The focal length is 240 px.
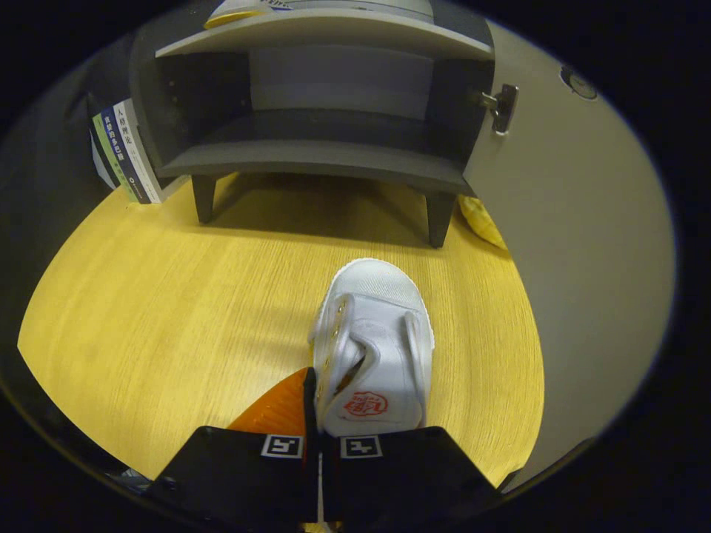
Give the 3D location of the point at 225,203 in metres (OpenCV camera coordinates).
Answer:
(-0.203, -0.118, 0.335)

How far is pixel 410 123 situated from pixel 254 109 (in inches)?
11.62

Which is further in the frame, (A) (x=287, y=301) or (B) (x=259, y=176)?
(B) (x=259, y=176)

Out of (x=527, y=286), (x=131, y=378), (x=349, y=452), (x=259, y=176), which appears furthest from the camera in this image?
(x=259, y=176)

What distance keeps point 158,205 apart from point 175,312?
272 mm

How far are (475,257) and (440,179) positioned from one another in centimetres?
14.9

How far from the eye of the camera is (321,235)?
0.987 ft

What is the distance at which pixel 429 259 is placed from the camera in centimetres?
29.1

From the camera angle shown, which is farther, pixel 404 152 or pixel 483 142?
pixel 404 152

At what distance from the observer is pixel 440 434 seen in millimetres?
67

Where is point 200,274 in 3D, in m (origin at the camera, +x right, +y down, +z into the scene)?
(-0.184, 0.009, 0.248)

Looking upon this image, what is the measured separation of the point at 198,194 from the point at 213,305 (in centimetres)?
17.6

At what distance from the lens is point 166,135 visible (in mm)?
170

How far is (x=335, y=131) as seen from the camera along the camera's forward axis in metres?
0.270

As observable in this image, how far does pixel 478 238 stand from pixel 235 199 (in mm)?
384

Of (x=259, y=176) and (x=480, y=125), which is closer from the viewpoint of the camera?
(x=480, y=125)

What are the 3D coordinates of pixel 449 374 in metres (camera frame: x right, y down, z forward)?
(0.095, 0.117, 0.202)

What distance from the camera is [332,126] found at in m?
0.282

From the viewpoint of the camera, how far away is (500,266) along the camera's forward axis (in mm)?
300

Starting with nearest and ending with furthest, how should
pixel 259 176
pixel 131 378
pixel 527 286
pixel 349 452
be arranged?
pixel 349 452 < pixel 527 286 < pixel 131 378 < pixel 259 176

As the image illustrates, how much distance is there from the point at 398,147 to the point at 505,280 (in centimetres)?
23.6

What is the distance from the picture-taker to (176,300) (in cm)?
22.0

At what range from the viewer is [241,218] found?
1.034 ft
